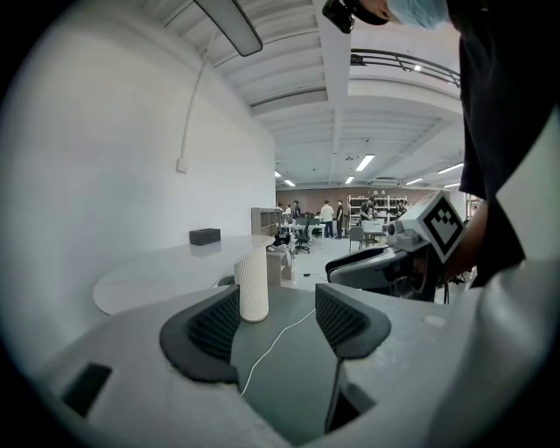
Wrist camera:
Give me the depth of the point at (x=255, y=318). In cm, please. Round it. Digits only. 103
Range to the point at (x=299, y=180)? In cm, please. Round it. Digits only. 494
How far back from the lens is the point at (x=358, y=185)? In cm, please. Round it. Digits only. 481
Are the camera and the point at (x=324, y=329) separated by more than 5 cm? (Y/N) Y.
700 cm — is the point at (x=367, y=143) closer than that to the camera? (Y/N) Y.
